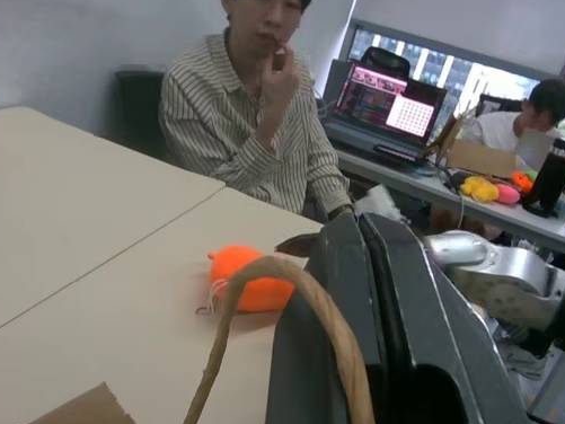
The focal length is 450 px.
How far back from the lens is the spot at (522,314)?
A: 7 in
B: 14 in
-> B: 14 in
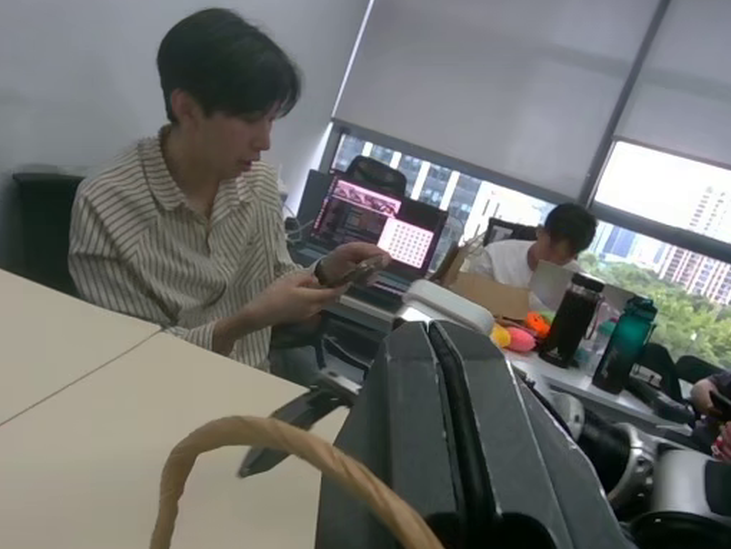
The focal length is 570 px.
How far back from the lens is the spot at (39,392)?
A: 39 in
B: 20 in
C: 10 in
-> B: 20 in
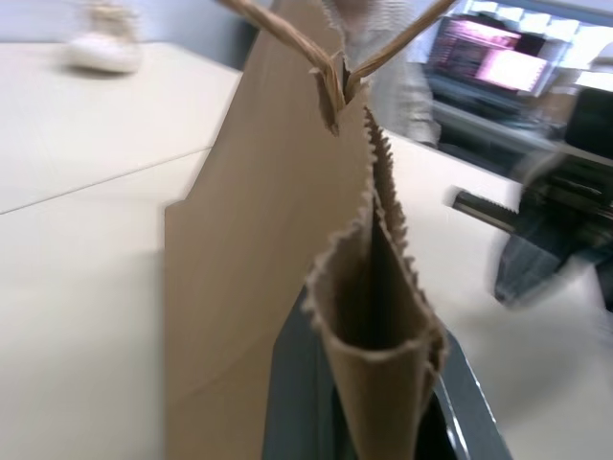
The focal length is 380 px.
How far back from the lens is the spot at (95,13)?
A: 24 in
B: 49 in
C: 101 in
D: 205 in
-> A: 24 in
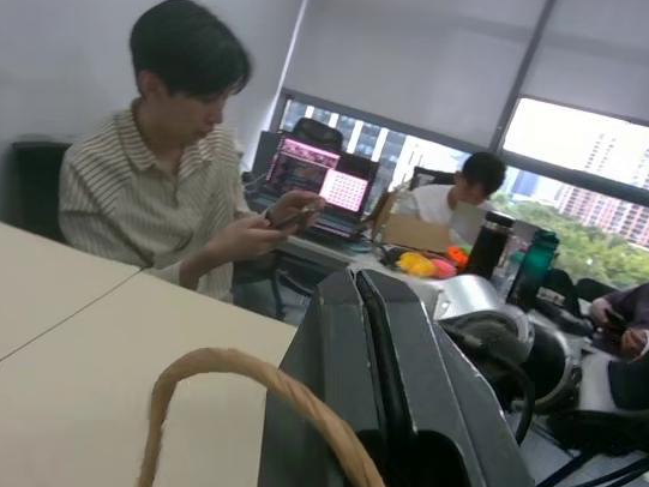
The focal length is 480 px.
How far back from the lens is the spot at (390,306)?
A: 6 in
B: 3 in
-> B: 3 in
